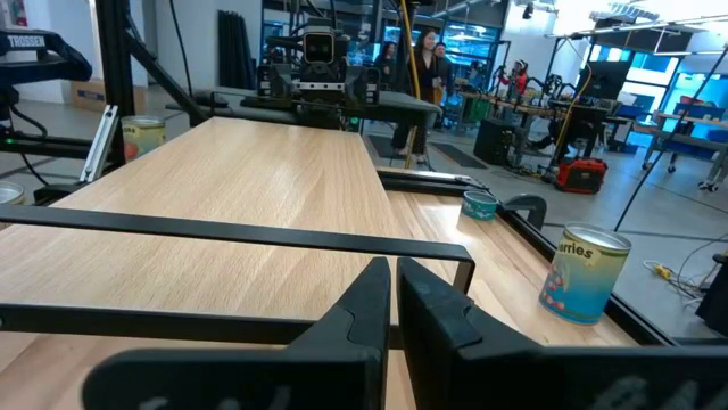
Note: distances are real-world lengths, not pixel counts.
Distance of the spot at <634, 246> relative to the spot at <584, 275>?
3.37 metres.
I'd like the distance from the camera to the spot at <429, 253>.
0.13 metres.
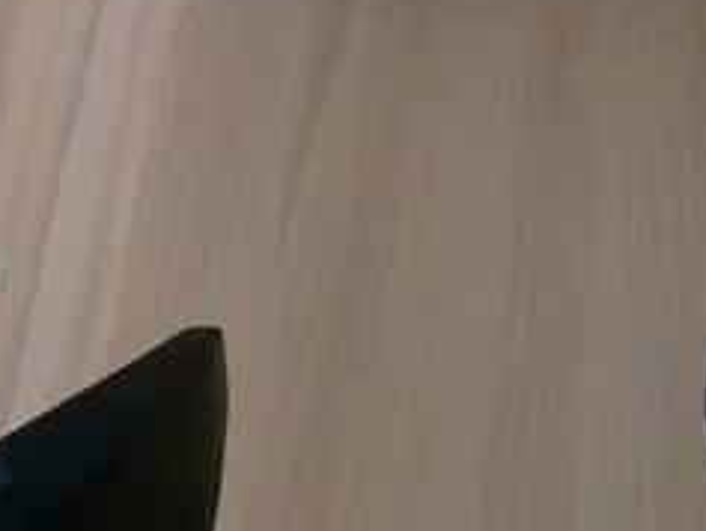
Distance of the spot at <52, 442> relative to the spot at <671, 359>?
0.18 metres.
I'd like the distance from the camera to the spot at <147, 472>.
0.08 metres.
